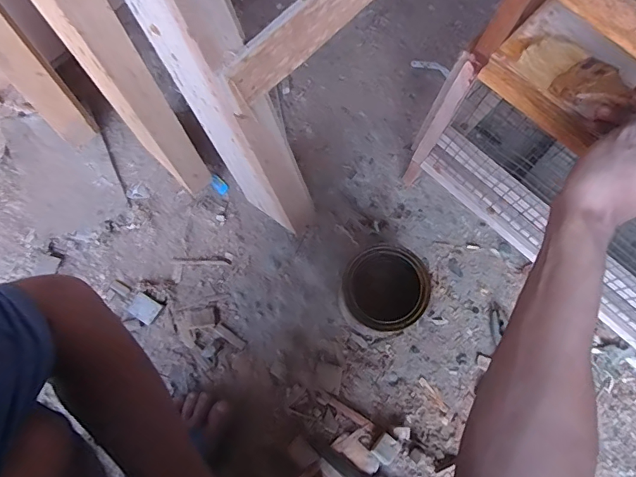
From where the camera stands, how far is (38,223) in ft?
2.26

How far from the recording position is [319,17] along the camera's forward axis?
45.4 cm

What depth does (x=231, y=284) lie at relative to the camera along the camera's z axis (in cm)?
70.1

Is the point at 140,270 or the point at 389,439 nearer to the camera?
the point at 389,439

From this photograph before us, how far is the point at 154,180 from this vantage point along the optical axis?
0.73 metres

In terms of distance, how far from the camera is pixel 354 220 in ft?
2.35

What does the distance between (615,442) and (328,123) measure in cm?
63.9

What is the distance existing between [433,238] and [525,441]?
0.44 metres

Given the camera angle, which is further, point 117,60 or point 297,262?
point 297,262

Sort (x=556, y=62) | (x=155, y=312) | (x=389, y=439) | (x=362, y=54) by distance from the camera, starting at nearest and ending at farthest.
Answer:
(x=556, y=62), (x=389, y=439), (x=155, y=312), (x=362, y=54)

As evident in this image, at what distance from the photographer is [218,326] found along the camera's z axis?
0.68 meters

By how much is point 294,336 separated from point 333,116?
14.75 inches

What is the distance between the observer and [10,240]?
0.67 meters

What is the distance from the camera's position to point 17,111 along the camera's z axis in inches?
27.98

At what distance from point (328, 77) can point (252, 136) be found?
36.5cm

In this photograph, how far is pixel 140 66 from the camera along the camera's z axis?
48.4 centimetres

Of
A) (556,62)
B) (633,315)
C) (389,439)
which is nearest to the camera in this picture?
(556,62)

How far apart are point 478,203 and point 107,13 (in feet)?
1.56

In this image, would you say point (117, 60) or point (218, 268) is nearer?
point (117, 60)

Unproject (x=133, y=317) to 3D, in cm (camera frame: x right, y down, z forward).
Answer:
(-27.7, 11.8, 68.0)

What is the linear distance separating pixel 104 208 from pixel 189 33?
41.9cm

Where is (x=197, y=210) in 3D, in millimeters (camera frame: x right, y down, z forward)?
(-192, -44, 723)

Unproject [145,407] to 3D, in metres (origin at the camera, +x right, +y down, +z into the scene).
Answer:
(-0.126, 0.124, 0.332)
